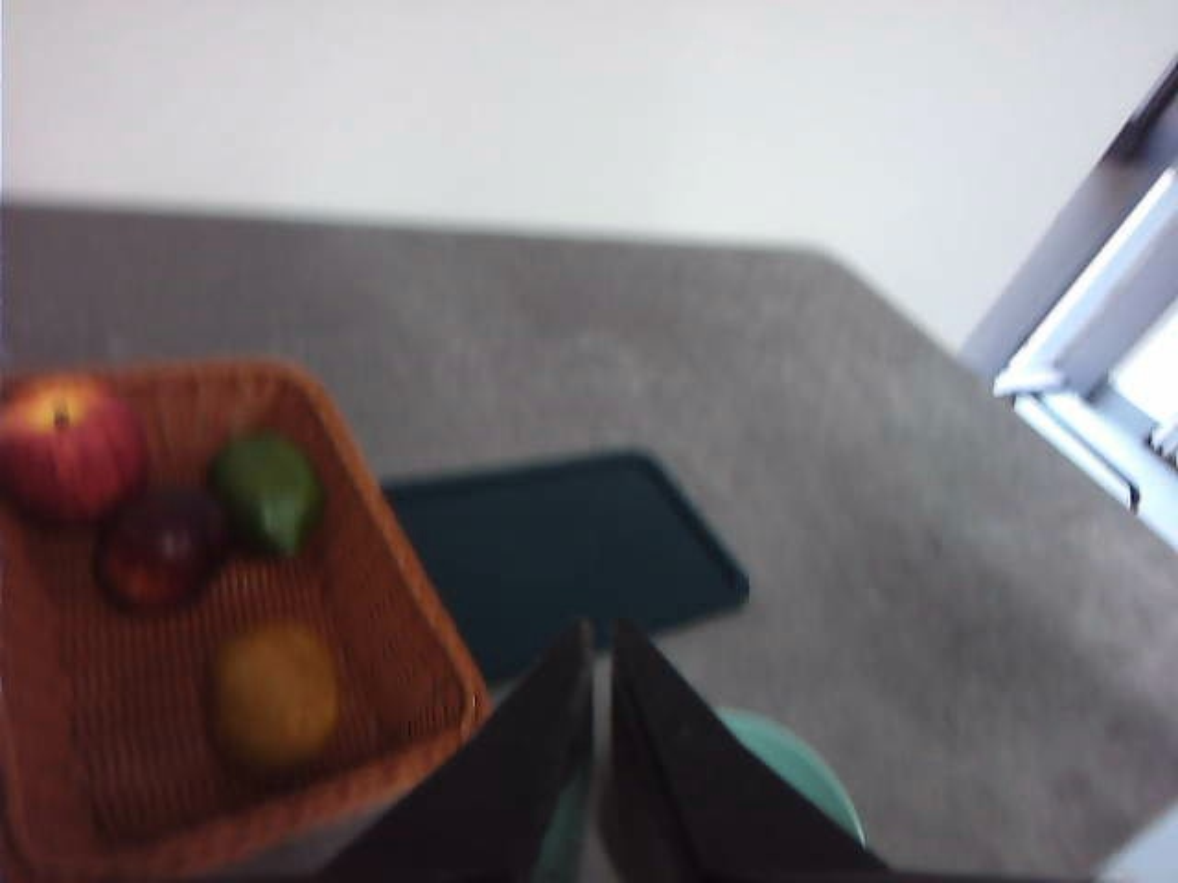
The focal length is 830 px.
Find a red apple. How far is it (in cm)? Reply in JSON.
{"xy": [70, 449], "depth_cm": 40.7}
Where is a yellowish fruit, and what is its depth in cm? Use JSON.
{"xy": [271, 692], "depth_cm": 37.1}
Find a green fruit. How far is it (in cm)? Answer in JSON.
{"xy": [267, 492], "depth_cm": 45.0}
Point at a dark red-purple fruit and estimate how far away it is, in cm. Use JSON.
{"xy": [161, 545], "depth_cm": 40.1}
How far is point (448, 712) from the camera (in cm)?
39.9
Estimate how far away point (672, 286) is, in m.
0.975
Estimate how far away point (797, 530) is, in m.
0.707
